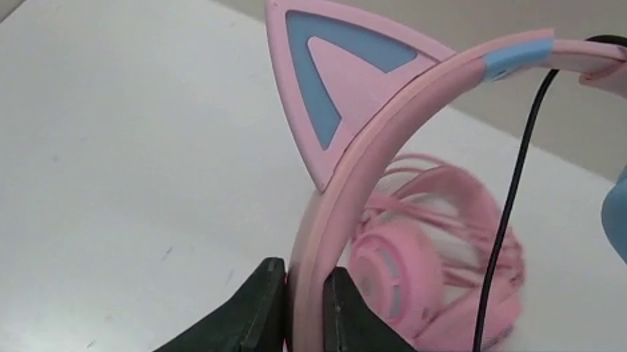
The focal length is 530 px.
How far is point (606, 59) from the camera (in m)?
0.15
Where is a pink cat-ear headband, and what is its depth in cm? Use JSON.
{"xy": [362, 80], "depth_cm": 13.8}
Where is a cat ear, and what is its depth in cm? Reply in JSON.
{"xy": [342, 58], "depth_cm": 13.7}
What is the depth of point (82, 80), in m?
0.57
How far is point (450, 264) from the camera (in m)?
0.49
